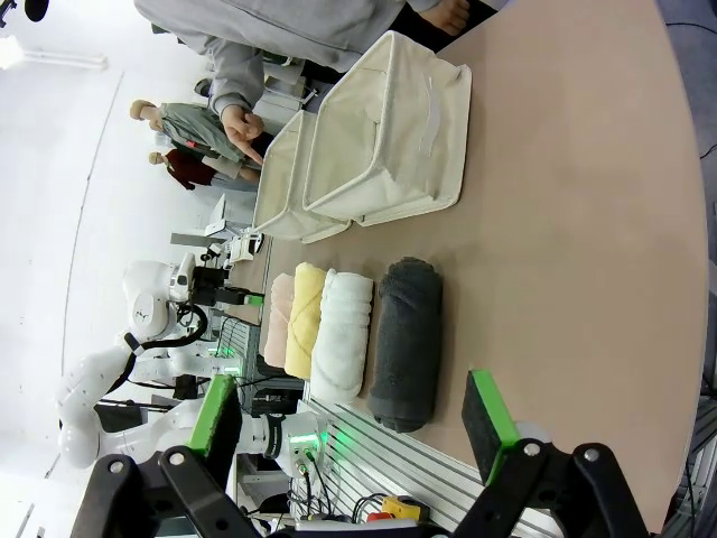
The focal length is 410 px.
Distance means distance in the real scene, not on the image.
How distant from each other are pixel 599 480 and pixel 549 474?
0.01m

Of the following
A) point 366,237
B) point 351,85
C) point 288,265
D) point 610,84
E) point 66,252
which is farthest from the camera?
point 66,252

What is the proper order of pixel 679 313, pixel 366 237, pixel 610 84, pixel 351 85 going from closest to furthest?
1. pixel 679 313
2. pixel 610 84
3. pixel 351 85
4. pixel 366 237

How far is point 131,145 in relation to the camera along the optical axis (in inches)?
181.13

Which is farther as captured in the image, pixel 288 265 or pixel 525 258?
pixel 288 265

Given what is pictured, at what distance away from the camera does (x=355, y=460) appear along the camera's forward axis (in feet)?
2.99

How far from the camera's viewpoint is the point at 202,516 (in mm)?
74

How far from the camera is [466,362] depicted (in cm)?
45.5

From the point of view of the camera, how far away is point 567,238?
14.05 inches

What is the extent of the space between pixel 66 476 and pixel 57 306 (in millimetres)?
2030

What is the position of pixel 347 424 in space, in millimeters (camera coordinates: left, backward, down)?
(30, -981, 372)

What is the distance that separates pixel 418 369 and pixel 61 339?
16.725 feet

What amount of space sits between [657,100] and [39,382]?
5.58m

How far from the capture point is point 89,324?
13.639 feet

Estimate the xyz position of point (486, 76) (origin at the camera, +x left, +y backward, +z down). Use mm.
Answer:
(-173, -489, -272)

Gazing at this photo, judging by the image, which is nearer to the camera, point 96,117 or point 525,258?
point 525,258

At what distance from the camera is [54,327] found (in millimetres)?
3913

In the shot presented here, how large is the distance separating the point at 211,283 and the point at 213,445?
2.703 feet

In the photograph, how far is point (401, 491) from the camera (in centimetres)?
73.8

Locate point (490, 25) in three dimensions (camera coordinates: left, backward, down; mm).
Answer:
(-190, -492, -366)

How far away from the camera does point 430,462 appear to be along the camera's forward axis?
26.98 inches

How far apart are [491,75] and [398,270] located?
0.963 feet

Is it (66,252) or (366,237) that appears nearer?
(366,237)
